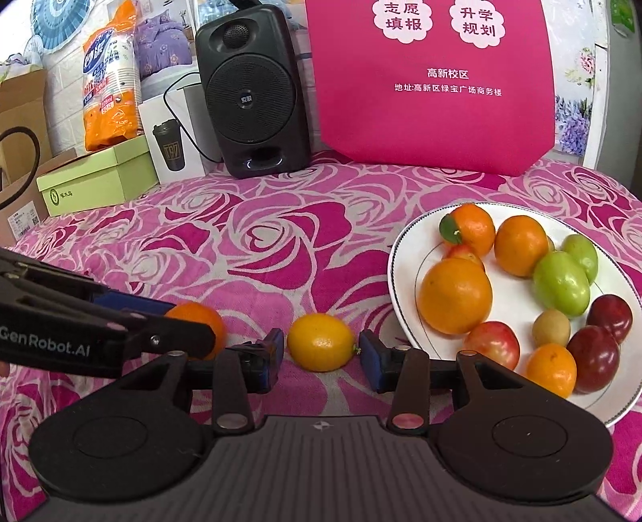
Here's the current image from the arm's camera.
From the lens, the point at <90, 213> is about 37.6cm away.
In the depth comparison of the point at <441, 299> and the point at <525, 47>, the closer one is the point at <441, 299>.
Between the point at <346, 397> and the point at <234, 400>, the more distant from the lens is the point at <346, 397>.
The distance between the lens and the point at <515, 358> is 11.9cm.
The range from the camera to the point at <489, 174> is 31.2cm.
The straight-line distance between the point at <346, 397> and the point at <525, 47> is 39.5cm.
The estimated distance from the point at <489, 174> to the point at <441, 299> is 25.0cm.
